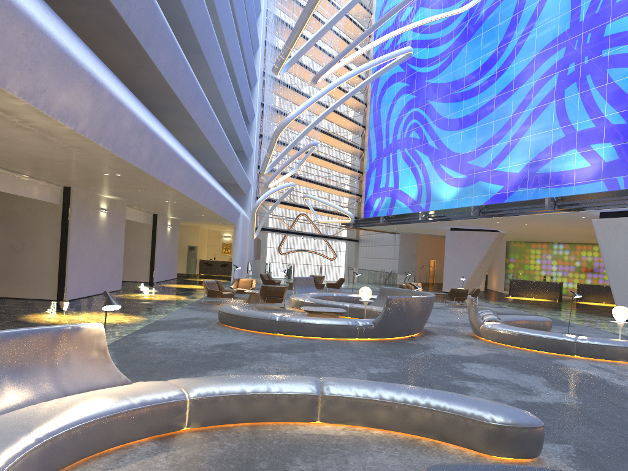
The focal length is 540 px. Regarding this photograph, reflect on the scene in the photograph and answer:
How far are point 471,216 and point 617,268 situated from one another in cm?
755

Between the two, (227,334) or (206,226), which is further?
(206,226)

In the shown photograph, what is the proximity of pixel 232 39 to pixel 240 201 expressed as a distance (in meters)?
16.0

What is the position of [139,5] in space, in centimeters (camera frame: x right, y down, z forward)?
(-336, -479, 1046)

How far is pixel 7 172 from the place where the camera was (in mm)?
13038

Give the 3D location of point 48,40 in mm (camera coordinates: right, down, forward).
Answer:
(-3168, -2548, 6492)

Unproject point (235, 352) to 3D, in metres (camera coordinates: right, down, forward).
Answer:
(-1.38, 1.73, 9.55)

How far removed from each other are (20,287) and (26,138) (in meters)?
8.66

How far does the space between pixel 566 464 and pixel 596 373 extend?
5266 millimetres

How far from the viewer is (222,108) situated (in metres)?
28.2

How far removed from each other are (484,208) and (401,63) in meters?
16.6

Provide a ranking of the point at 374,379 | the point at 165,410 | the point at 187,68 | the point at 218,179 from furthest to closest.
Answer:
the point at 218,179, the point at 187,68, the point at 374,379, the point at 165,410

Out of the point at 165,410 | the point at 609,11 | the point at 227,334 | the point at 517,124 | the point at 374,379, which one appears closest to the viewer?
the point at 165,410

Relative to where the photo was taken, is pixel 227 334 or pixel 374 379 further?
pixel 227 334

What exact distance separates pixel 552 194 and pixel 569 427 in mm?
20133

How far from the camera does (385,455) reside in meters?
4.92

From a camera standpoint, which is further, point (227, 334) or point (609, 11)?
point (609, 11)

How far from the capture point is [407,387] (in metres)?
5.76

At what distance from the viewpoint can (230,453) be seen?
474 centimetres

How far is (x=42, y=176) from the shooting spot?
1420 cm

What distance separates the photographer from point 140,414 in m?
4.78

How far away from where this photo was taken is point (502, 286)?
127ft

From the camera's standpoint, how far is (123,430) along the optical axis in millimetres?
4645
